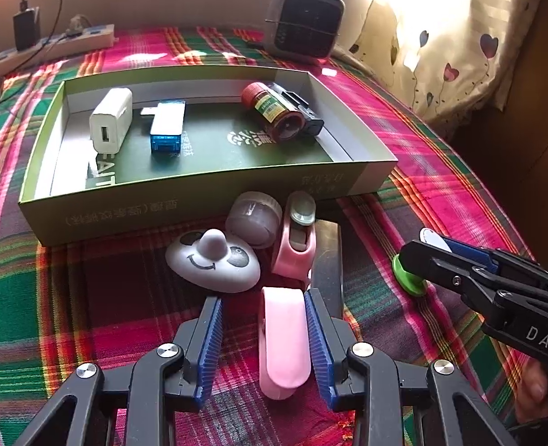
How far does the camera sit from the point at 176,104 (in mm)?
193

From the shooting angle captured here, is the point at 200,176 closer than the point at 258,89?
Yes

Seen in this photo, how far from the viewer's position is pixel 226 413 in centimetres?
9.7

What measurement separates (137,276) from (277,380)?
0.083m

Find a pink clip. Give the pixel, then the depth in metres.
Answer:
(295, 235), 0.141 metres

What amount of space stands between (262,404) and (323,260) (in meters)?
0.082

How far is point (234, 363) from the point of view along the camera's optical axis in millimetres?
112

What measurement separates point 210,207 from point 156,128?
0.077 m

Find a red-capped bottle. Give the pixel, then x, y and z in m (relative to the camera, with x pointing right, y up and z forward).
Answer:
(273, 111), at (0.000, 0.086, 0.202)

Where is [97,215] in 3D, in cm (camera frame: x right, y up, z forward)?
(-8.6, 0.4, 11.4)

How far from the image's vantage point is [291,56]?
384 millimetres

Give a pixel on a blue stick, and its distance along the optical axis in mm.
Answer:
(167,127), 174 mm

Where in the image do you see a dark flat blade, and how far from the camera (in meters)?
[327,262], 0.150 meters

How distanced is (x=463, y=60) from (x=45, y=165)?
787mm

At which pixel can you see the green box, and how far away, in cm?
(194,199), 13.7 cm

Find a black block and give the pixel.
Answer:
[304,111]

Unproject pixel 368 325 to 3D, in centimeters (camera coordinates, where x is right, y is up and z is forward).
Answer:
(5.3, -5.7, 14.1)

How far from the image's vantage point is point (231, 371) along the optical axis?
0.109 metres

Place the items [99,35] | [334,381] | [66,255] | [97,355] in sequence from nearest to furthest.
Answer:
[334,381]
[97,355]
[66,255]
[99,35]

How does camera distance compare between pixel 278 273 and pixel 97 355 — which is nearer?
pixel 97 355

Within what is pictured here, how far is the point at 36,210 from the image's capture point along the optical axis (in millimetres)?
93

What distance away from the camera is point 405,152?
28.6 centimetres

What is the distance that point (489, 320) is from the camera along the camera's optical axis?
3.13 inches
